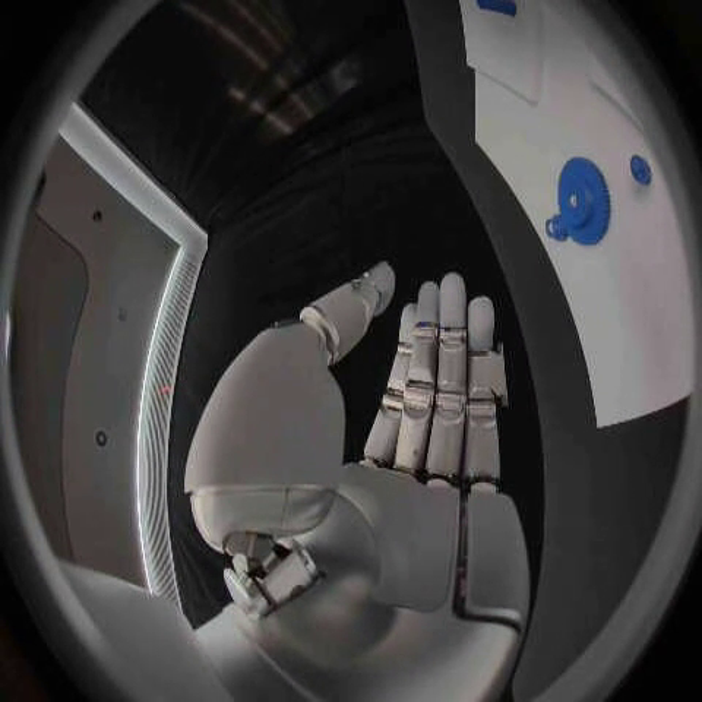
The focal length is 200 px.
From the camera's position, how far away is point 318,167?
96.3 cm

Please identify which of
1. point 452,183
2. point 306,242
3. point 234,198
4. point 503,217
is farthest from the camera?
point 234,198

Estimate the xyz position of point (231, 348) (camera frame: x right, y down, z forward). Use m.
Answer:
(-0.653, -0.016, 0.955)

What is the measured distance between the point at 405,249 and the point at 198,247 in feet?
5.726

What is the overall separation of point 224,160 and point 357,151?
0.883 metres

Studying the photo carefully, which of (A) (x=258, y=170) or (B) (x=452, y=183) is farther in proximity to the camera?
(A) (x=258, y=170)

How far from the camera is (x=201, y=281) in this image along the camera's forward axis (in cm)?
131.4

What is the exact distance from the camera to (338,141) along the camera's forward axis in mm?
901

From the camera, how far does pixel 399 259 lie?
2.184 ft

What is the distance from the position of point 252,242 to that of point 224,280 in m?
0.288

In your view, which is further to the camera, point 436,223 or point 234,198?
point 234,198

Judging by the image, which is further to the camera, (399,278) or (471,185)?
(399,278)

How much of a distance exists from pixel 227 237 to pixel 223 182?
0.344 meters

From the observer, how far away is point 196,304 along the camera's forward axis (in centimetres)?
127.1

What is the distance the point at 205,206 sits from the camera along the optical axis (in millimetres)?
1195

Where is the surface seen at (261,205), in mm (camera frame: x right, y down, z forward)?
(-628, -796, 1130)

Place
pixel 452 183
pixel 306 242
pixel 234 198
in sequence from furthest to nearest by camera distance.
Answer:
pixel 234 198 → pixel 306 242 → pixel 452 183

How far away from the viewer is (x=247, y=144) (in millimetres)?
870

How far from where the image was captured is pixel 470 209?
22.69 inches

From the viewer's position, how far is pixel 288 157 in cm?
100.8

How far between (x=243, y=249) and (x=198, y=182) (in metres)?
0.644

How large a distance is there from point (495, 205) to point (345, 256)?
1.948 feet

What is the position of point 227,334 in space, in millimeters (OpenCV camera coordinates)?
(-715, -83, 999)
